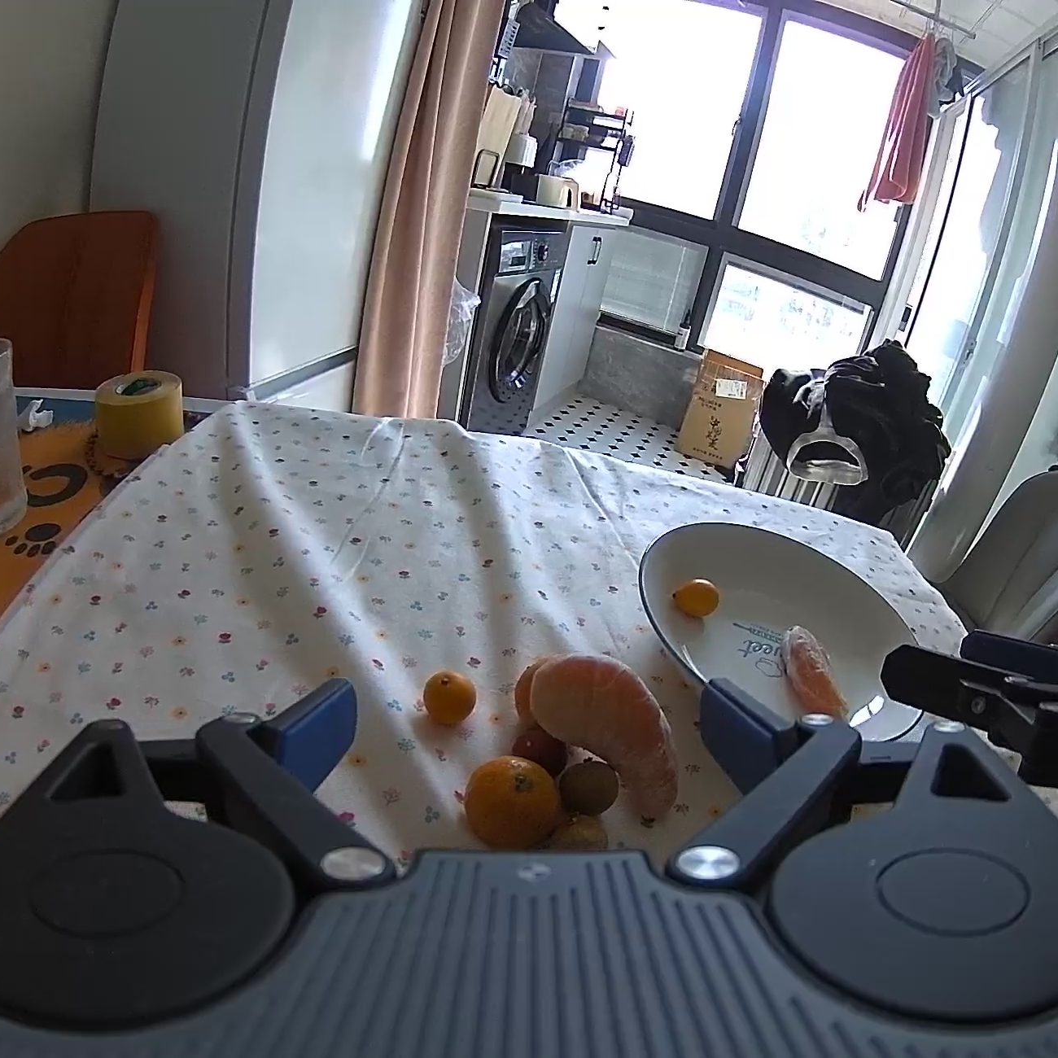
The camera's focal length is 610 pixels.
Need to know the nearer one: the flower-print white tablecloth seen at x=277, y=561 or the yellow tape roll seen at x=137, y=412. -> flower-print white tablecloth
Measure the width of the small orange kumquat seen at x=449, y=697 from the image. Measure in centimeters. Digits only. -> 2.5
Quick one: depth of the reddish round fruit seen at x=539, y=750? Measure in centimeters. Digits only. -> 25.2
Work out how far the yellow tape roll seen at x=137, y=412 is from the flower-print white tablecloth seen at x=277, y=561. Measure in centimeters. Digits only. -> 20.4
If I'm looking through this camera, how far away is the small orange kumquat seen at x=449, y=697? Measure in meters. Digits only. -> 0.273
